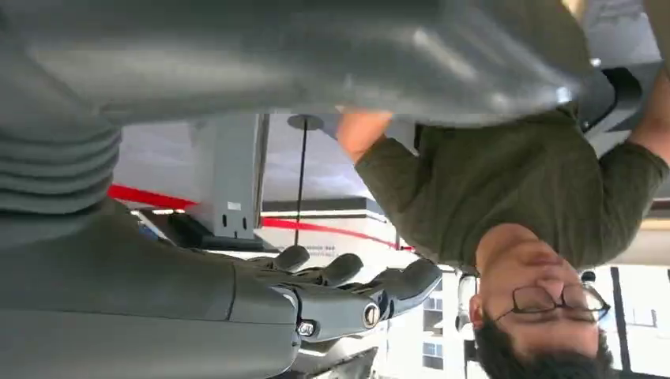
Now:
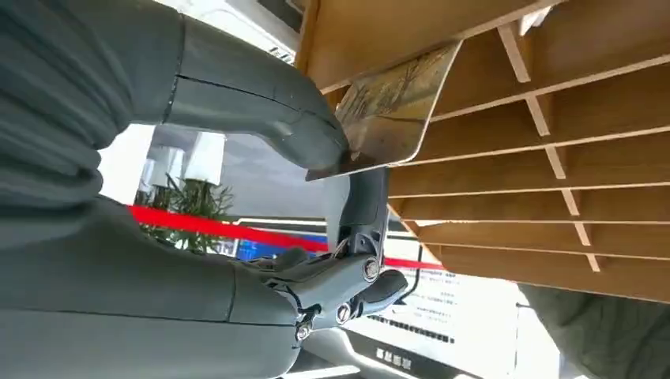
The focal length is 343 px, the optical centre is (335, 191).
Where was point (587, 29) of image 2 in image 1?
out of view
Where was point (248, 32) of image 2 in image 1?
out of view
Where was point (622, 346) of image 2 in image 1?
[439, 220]
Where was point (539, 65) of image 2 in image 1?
out of view
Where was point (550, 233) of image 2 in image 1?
out of view
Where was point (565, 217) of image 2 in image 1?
out of view
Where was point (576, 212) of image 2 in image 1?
out of view
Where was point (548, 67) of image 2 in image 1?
out of view
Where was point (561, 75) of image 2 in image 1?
out of view
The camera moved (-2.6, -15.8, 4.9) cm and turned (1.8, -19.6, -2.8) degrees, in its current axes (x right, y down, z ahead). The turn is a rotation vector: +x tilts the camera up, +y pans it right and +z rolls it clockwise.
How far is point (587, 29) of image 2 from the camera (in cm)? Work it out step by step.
In image 1: out of view, so can't triangulate
Depth: about 10.8 cm
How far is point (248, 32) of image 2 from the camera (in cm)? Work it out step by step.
In image 1: out of view, so can't triangulate
Depth: about 19.2 cm
